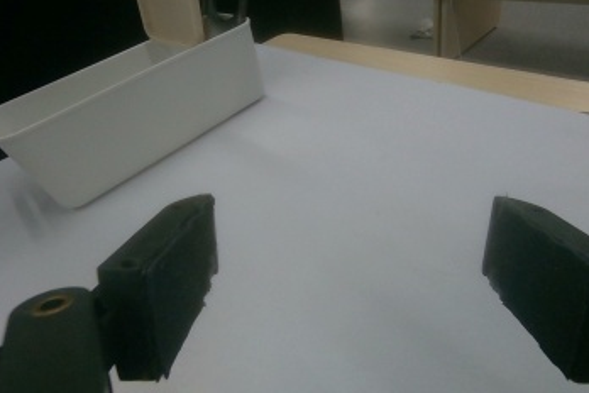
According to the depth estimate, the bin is 360mm from the camera.
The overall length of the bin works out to 256mm.
